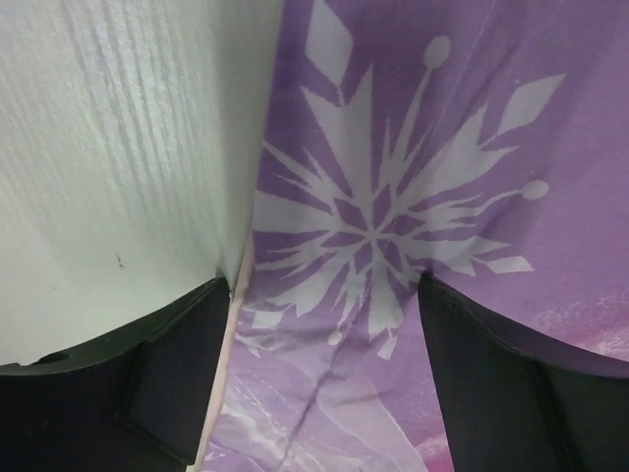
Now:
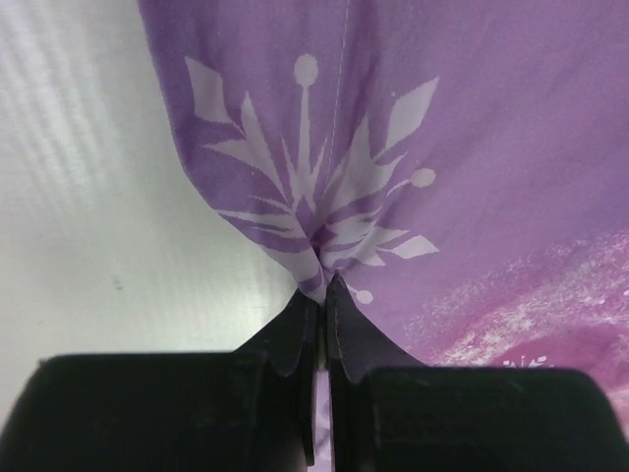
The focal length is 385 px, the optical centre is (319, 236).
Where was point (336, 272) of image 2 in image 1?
moved
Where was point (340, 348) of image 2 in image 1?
on the gripper
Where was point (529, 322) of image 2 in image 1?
hidden
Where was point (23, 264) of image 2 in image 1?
[35, 230]
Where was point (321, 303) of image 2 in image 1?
on the gripper
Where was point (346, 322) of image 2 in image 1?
on the gripper
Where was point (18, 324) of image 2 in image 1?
[31, 285]
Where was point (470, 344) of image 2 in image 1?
hidden
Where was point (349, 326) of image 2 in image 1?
on the gripper
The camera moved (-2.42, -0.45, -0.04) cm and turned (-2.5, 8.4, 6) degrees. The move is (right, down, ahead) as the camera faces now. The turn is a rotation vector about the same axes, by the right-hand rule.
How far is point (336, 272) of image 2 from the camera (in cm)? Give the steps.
Same point in image 1: it moved, so can't triangulate
Estimated depth ~ 13.8 cm
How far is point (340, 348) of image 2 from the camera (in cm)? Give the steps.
Same point in image 1: it moves with the camera, so can't triangulate
Estimated depth ~ 8.1 cm
